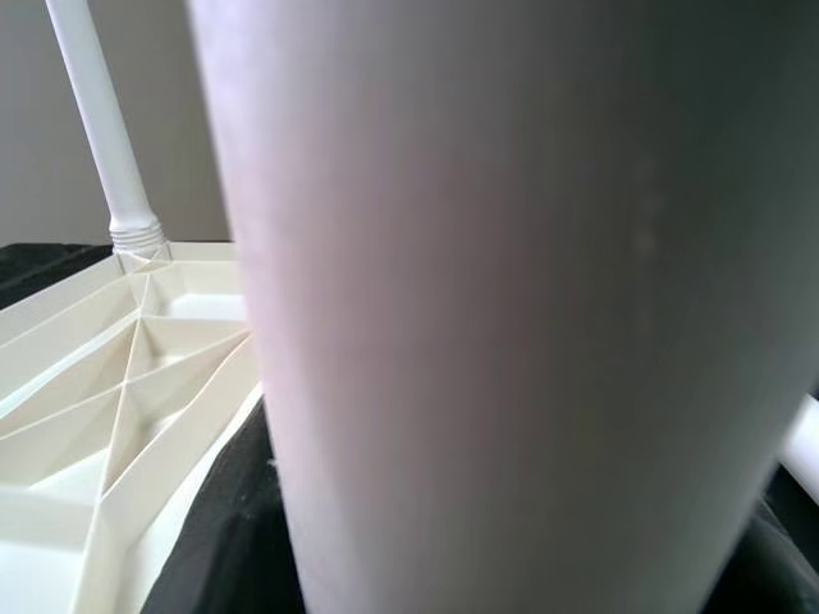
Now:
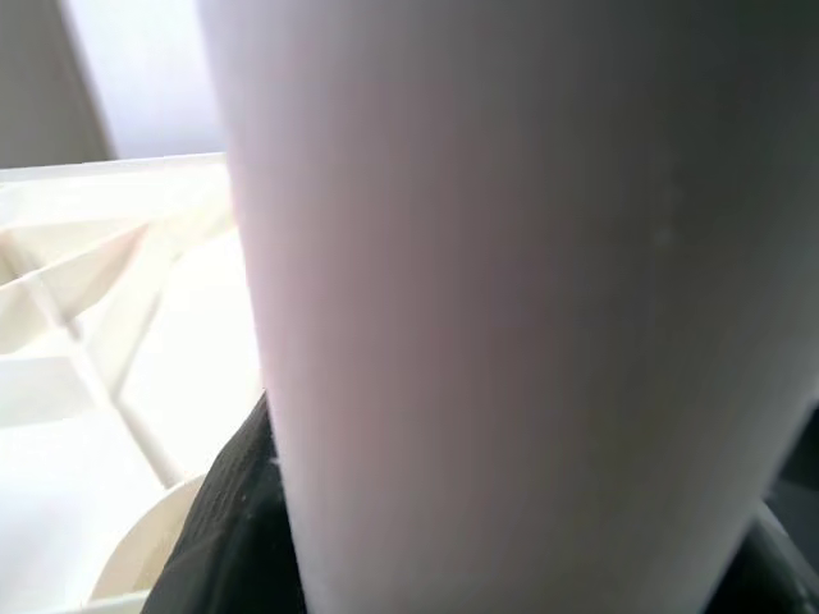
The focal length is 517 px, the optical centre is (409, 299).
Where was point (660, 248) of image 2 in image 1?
moved
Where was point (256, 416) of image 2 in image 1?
on the gripper
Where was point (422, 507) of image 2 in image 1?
out of view
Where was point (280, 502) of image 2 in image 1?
on the gripper
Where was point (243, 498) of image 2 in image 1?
on the gripper
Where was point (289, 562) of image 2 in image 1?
on the gripper
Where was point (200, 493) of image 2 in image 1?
on the gripper
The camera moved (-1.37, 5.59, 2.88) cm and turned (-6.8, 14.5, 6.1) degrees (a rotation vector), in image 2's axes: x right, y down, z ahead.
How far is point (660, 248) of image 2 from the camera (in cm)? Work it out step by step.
Same point in image 1: it moved, so can't triangulate
Depth by eye ~ 4.4 cm
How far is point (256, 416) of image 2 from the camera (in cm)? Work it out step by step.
Same point in image 1: it moves with the camera, so can't triangulate
Depth by eye ~ 6.5 cm
